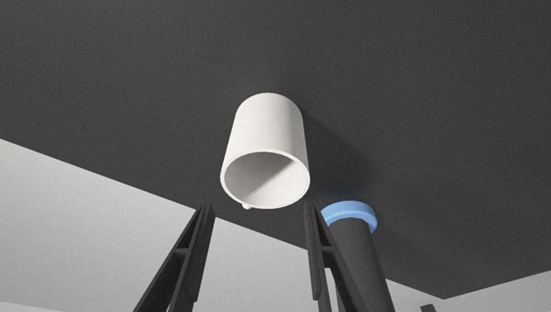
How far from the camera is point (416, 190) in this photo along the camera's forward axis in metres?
0.335

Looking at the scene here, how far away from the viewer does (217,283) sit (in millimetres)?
2416

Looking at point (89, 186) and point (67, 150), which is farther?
point (89, 186)

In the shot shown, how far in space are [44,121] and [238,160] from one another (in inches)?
8.92

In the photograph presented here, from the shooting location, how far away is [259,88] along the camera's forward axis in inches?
9.23

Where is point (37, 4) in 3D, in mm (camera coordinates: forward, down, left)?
(189, -121, 191)

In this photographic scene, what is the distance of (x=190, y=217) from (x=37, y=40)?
5.080ft

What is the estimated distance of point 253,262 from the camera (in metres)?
2.069

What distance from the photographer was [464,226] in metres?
0.394

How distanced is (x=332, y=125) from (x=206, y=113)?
5.42 inches

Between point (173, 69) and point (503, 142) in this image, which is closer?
point (173, 69)

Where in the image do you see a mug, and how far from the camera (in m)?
(266, 169), 0.257 m

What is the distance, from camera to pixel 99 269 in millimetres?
2222

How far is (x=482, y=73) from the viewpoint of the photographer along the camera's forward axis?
221mm

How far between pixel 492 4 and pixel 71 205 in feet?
6.789

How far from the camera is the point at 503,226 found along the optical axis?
392 millimetres

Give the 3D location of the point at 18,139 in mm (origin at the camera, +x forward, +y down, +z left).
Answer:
(283, -20, 308)

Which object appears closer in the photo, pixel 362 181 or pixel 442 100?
pixel 442 100
